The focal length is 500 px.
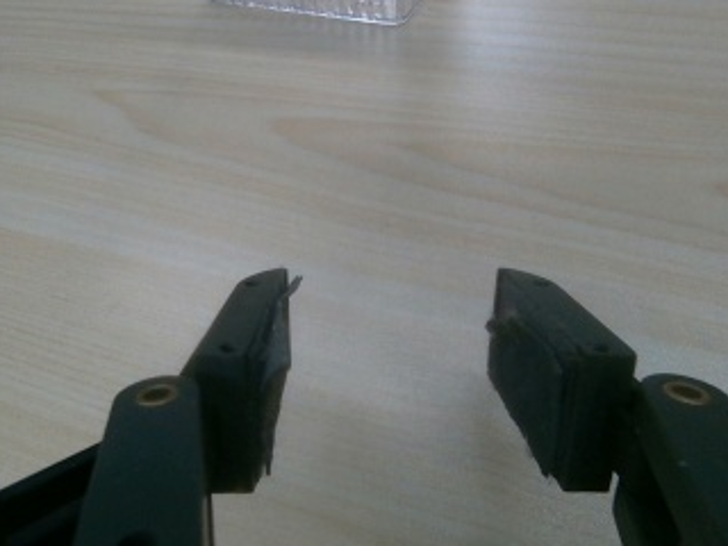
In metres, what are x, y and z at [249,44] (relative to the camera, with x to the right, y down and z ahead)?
(-0.050, -0.100, 0.213)

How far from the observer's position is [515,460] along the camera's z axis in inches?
4.91

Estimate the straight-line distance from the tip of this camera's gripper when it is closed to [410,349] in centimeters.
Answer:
3.4

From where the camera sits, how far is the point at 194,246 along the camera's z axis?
0.548ft

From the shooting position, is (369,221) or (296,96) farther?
(296,96)

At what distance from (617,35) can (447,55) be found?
63 mm

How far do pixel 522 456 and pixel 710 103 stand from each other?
0.443 feet

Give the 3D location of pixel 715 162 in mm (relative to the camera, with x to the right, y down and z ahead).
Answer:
(110, -35, 158)

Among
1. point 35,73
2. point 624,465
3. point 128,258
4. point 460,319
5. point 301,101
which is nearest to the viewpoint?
point 624,465

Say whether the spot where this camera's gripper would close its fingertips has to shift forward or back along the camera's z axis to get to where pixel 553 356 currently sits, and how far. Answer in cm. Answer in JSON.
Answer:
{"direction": "back", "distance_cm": 3.8}

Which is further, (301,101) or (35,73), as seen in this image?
(35,73)

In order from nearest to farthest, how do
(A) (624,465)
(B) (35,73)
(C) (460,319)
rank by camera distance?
(A) (624,465), (C) (460,319), (B) (35,73)

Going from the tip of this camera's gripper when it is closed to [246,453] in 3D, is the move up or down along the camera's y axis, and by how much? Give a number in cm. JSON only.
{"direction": "down", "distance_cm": 2.0}

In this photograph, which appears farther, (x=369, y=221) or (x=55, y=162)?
(x=55, y=162)

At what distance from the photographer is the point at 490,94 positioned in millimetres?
183

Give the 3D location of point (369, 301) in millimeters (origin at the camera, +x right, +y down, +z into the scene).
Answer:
(2, 9, 150)

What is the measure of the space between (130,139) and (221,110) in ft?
0.127

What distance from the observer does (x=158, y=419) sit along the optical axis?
60 mm

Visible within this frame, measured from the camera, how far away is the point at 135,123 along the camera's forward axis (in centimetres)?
19.9

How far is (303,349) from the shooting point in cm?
14.5

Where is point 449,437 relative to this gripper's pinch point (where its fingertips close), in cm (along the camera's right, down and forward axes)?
(1.7, 3.6, 1.7)

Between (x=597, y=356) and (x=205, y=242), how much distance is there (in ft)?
0.435

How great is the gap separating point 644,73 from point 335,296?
0.446 ft

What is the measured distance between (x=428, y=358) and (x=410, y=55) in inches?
4.90

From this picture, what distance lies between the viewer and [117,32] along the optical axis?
0.751ft

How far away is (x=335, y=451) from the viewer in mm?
131

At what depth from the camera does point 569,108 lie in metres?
0.175
